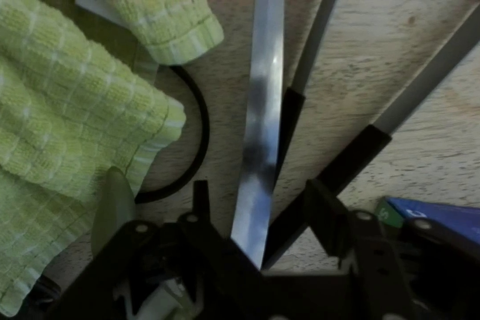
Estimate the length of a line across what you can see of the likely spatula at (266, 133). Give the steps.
Real span ≈ 1.7 cm
Edge pixels: (244, 132), (279, 135)
Span in pixels = √((279 - 244)² + (135 - 132)²) = 35 px
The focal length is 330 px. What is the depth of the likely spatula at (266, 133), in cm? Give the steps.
Depth = focal length · real span / span in pixels = 330 · 1.7 / 35 = 16.0 cm
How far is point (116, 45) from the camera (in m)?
0.14
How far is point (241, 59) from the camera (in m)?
0.17
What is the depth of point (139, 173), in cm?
17.6
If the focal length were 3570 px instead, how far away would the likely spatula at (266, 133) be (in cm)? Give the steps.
Depth = focal length · real span / span in pixels = 3570 · 1.7 / 35 = 173.4 cm
